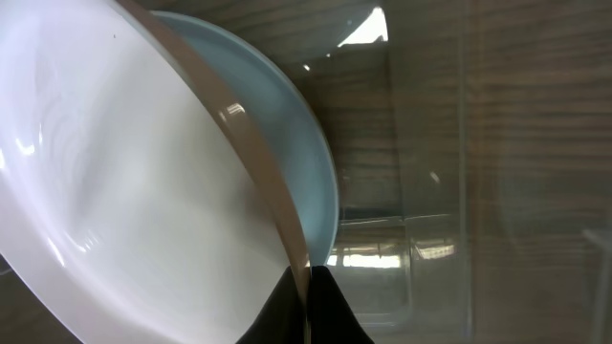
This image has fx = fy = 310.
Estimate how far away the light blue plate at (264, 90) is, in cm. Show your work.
Actual size ≈ 13.6 cm
Edges: (207, 22), (336, 228)
Size in pixels = √((336 - 207)² + (228 - 22)²) = 243 px
Depth = focal length · actual size / size in pixels = 310 · 13.6 / 243 = 17.3 cm
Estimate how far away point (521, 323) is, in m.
0.192
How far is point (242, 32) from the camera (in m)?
0.168
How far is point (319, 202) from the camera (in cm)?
18.2
